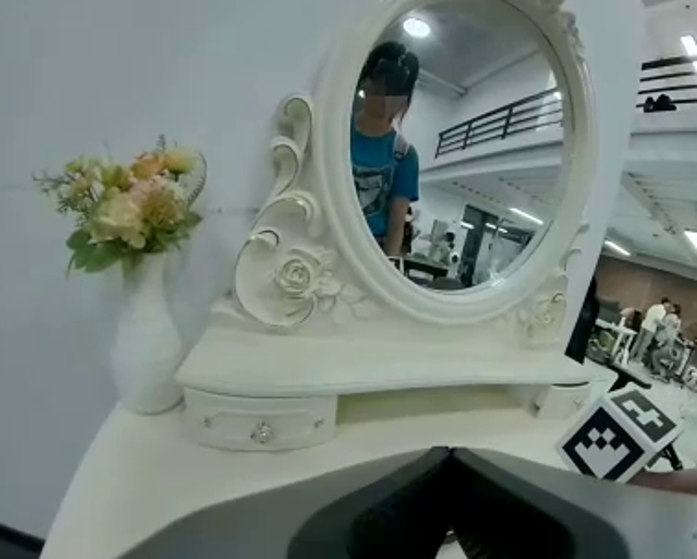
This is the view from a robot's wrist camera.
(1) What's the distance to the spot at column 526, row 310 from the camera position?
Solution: 495 millimetres.
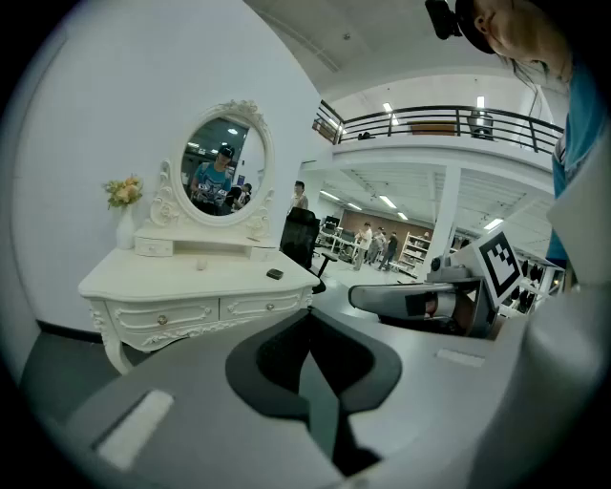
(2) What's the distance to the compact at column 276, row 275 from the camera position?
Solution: 643 millimetres.
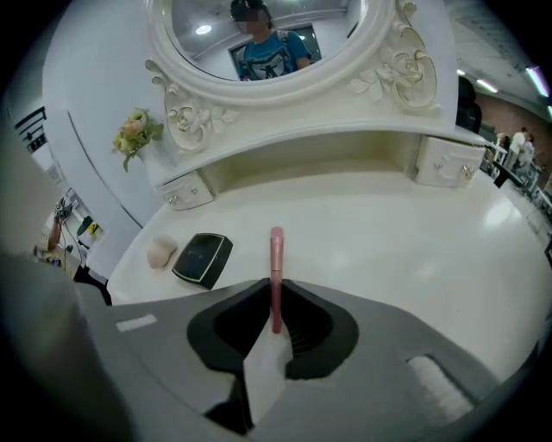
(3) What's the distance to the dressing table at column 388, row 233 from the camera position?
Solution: 113 millimetres.
